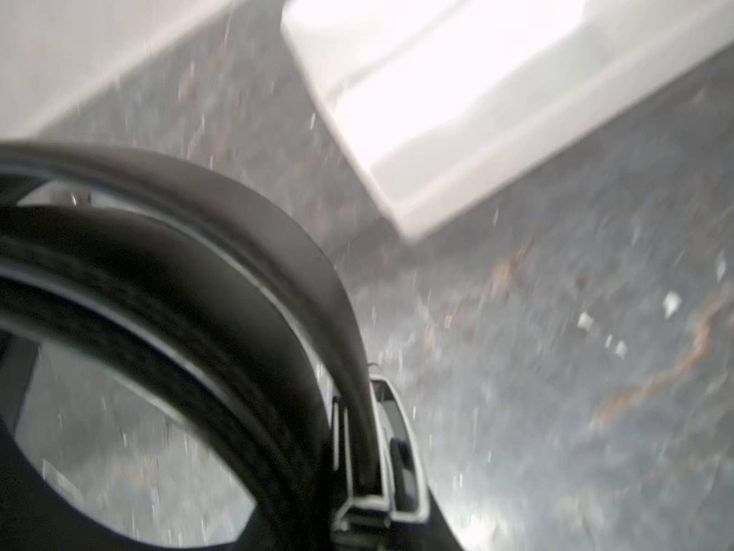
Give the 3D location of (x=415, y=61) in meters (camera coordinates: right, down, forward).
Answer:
(0.040, -0.168, 0.262)

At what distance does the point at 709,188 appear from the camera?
8.13 inches

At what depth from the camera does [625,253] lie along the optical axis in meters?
0.213

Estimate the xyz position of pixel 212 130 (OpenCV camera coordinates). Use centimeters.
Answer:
(-15.9, -13.8, 31.0)

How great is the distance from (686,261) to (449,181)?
0.156 meters

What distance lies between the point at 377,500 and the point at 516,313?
188mm

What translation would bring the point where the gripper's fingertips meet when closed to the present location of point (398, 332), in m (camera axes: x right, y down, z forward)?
(0.027, -0.010, 0.145)

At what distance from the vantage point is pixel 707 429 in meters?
0.192

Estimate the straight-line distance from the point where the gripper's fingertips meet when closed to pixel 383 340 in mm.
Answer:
148

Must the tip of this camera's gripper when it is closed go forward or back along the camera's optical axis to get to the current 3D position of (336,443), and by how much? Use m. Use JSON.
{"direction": "back", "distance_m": 0.020}

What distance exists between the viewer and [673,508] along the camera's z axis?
191 millimetres

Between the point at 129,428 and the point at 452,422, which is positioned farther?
the point at 129,428

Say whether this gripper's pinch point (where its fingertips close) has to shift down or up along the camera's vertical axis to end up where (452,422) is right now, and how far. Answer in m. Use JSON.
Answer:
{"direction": "down", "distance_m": 0.047}

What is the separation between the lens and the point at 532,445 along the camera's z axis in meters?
0.211

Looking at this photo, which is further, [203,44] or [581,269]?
[203,44]

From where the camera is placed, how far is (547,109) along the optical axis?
0.234m

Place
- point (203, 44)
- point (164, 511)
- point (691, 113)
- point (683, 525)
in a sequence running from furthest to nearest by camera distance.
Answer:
point (203, 44) > point (164, 511) > point (691, 113) > point (683, 525)

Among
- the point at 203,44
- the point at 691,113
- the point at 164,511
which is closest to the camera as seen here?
the point at 691,113

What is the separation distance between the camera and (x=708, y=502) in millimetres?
188

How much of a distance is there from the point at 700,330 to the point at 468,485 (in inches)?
6.73

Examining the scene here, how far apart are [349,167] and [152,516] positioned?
34.1 centimetres

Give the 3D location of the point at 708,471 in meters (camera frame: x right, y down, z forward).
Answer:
(0.200, 0.107, 0.190)

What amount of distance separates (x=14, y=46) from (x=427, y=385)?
1.738ft

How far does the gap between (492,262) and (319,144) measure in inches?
6.87

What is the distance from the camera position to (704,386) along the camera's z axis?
0.195 meters

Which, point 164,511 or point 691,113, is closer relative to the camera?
point 691,113

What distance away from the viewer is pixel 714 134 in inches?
8.25
